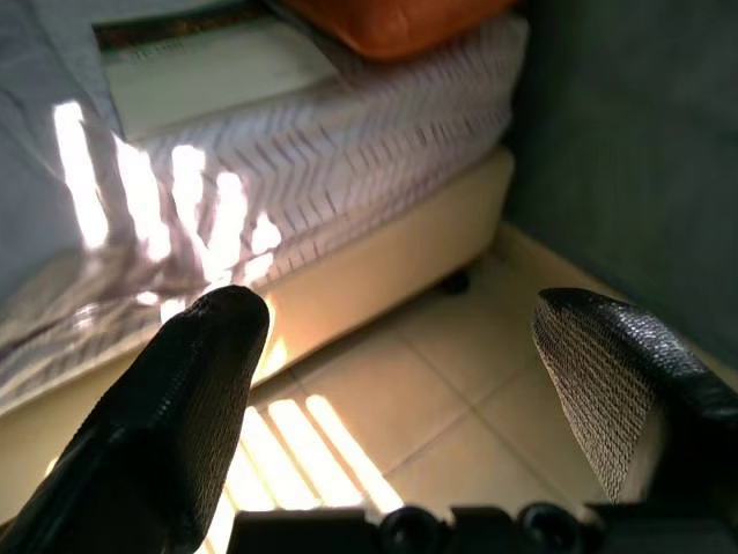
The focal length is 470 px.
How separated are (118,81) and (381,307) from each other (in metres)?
0.47

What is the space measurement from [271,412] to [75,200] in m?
0.50

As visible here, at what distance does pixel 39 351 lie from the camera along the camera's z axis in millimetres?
347

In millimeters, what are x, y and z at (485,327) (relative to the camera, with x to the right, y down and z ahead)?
(208, 93, 845)

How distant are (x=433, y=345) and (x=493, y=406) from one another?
0.14 m

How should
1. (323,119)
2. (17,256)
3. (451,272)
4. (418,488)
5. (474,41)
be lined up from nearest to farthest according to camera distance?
(17,256)
(323,119)
(474,41)
(418,488)
(451,272)

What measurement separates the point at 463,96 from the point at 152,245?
39.3 cm

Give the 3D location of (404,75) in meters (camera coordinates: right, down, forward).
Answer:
(0.037, -0.211, 0.491)

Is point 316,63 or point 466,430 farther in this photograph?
point 466,430

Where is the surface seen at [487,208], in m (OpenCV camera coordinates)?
(0.195, -0.112, 0.775)

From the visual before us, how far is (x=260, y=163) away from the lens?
441 millimetres

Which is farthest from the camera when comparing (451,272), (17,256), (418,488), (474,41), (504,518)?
(451,272)

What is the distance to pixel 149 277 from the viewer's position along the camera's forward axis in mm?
364

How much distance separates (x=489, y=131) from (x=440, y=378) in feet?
1.32

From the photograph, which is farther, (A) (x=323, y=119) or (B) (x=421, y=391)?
(B) (x=421, y=391)

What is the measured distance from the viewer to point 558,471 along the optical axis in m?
0.70

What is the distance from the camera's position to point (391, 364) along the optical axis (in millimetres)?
805

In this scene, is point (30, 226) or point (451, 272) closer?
point (30, 226)

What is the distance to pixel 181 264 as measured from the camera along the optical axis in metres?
0.38

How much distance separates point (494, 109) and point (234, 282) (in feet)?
1.32

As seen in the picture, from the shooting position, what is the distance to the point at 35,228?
317mm

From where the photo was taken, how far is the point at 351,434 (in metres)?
0.73

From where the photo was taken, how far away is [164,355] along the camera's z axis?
0.07 meters
